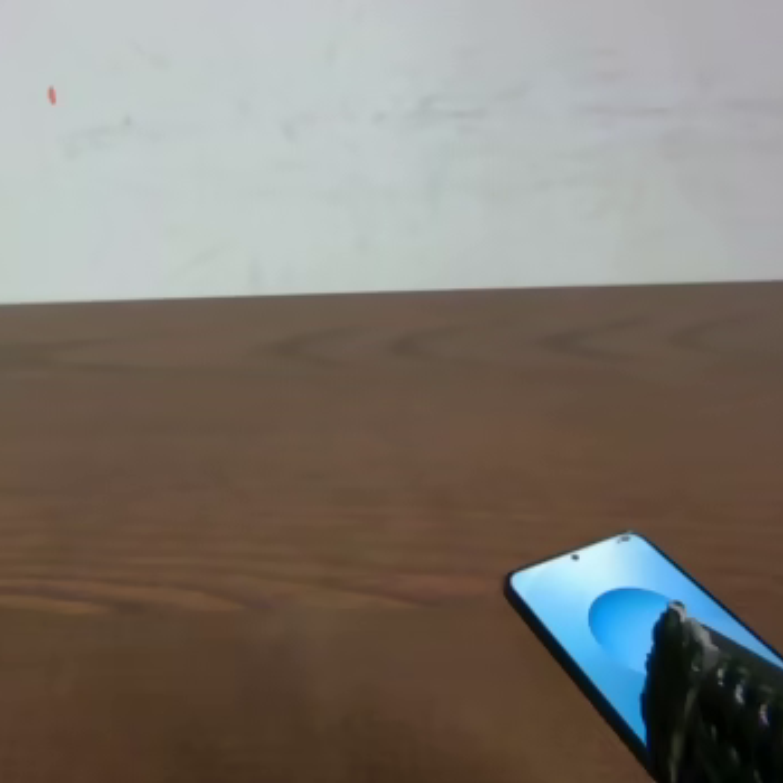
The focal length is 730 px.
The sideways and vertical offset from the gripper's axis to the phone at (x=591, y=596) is 5 inches right and 5 inches down.
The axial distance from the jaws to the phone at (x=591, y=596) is 7 inches.
